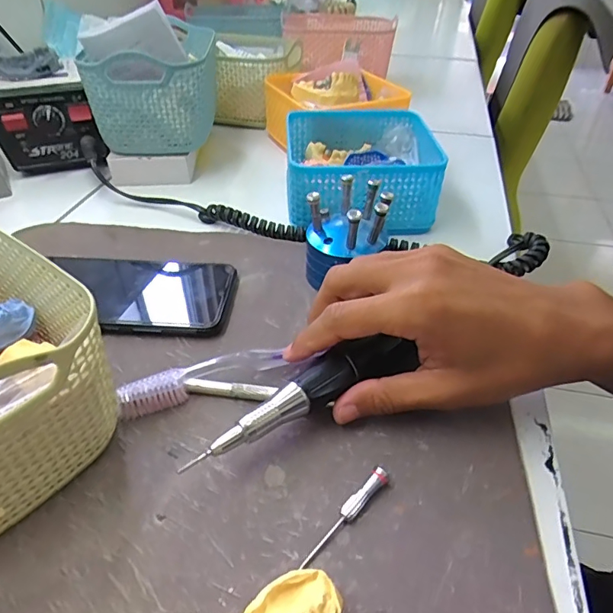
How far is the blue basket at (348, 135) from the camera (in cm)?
44.3
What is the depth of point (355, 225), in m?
0.318
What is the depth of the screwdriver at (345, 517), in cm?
22.0
